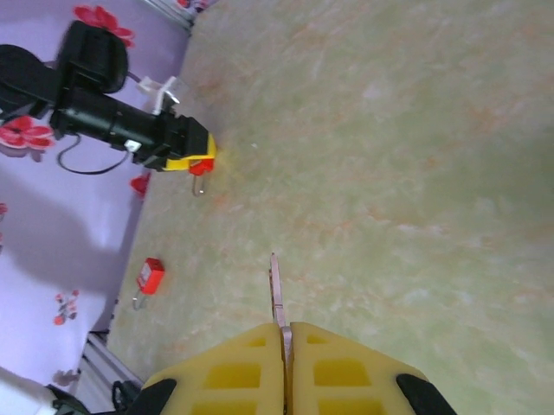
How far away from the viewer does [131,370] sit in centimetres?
52.9

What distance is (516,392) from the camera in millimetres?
202

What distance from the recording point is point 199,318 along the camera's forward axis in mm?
439

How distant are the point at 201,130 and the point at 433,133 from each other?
0.310 meters

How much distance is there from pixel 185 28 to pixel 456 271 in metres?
0.820

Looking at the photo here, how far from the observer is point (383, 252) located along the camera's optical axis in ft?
0.941

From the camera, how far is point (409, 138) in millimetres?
298

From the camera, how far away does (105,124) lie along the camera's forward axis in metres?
0.396

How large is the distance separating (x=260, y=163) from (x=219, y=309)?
0.623ft

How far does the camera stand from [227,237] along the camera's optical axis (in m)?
0.444

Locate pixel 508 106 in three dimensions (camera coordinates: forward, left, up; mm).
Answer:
(248, -170, 75)

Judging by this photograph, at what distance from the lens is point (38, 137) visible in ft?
2.036

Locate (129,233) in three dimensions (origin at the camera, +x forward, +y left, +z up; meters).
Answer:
(0.738, 0.329, -0.055)

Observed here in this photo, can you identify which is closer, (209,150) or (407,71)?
(407,71)

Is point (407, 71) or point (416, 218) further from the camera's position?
point (407, 71)

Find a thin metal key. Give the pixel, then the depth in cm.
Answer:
[275,290], 10.2 cm

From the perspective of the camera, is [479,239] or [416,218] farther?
[416,218]

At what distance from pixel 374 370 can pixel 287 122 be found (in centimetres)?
38.1
